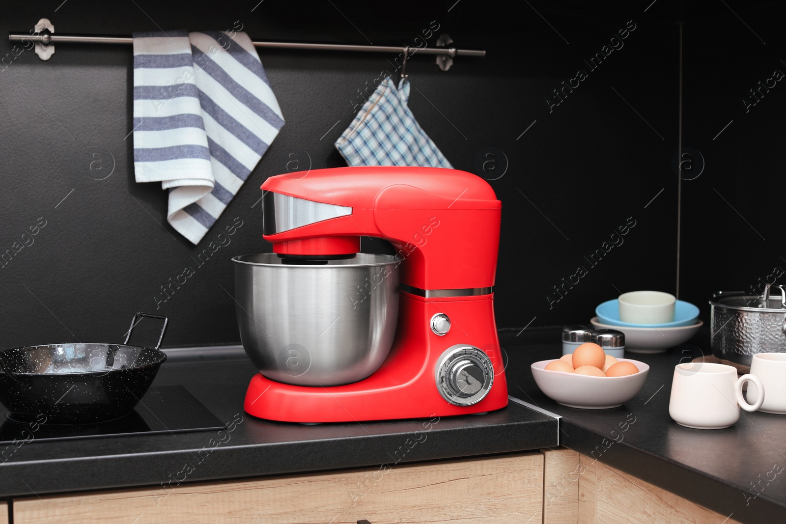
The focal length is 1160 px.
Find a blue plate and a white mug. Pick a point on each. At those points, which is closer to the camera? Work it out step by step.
Blue plate: at (680, 315), depth ≈ 202.5 cm
White mug: at (709, 395), depth ≈ 143.5 cm
Depths: 143.5 < 202.5
Answer: white mug
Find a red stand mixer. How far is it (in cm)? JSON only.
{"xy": [374, 296], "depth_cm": 147.0}
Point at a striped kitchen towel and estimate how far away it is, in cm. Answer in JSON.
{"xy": [200, 120], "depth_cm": 183.3}
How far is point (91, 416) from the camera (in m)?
1.44
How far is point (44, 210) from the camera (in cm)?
182.7
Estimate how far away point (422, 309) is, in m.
1.52
